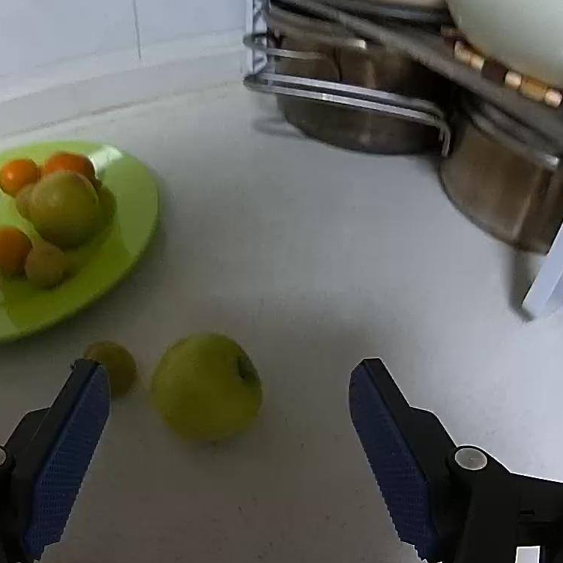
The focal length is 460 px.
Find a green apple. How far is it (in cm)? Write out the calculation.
Position in the image: (206, 386)
Endpoints: (176, 342), (236, 436)
Apparent span = √((236 - 176)² + (436 - 342)²) = 112 px
Actual span ≈ 4.8 cm
Depth = focal length · actual span / apparent span = 460 · 4.8 / 112 = 19.7 cm
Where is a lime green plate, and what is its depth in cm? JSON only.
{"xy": [133, 206], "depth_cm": 31.7}
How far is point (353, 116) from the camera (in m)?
0.369
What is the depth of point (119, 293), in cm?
27.8
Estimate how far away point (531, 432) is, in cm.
19.1
